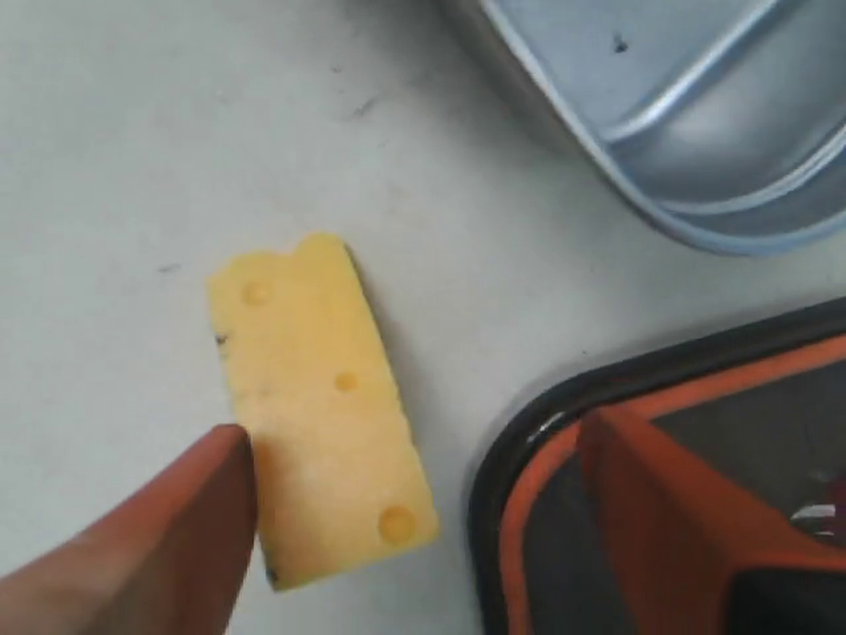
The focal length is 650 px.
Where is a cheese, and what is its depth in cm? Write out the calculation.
Position in the image: (345, 496)
Edges: (269, 253), (358, 565)
Span in the image = √((358 - 269)² + (565 - 253)²) = 324 px
Physical span ≈ 6.4 cm
Distance = focal length × physical span / span in the image = 650 × 6.4 / 324 = 12.8 cm
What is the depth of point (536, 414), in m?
0.174
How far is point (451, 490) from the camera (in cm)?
18.0
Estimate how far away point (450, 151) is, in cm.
15.6
